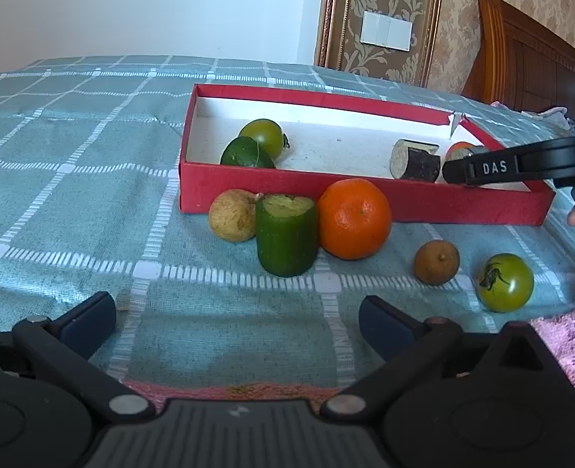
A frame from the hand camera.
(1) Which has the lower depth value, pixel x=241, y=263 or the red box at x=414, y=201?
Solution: That's pixel x=241, y=263.
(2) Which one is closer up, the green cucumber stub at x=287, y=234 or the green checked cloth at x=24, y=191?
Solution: Closer: the green cucumber stub
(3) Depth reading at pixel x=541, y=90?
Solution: I'd estimate 1.196 meters.
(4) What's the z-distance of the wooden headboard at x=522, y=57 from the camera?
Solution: Close to 1.070 meters.
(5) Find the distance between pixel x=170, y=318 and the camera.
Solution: 0.152 meters, roughly.
